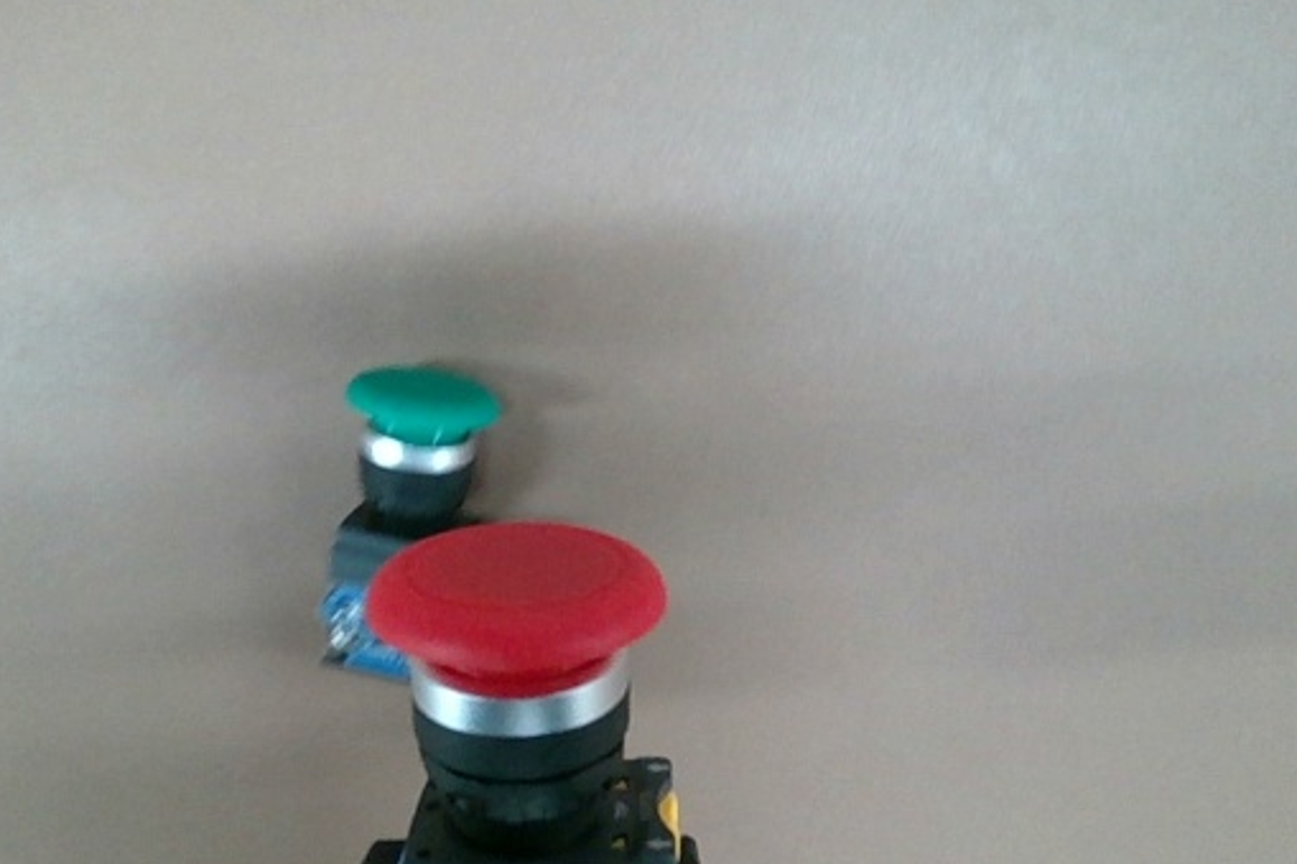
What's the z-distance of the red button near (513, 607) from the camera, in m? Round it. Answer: ~0.13 m
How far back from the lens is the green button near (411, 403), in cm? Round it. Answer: ~24 cm
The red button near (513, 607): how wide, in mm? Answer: ~39 mm
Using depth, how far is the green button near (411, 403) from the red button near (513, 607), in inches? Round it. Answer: ~5 in
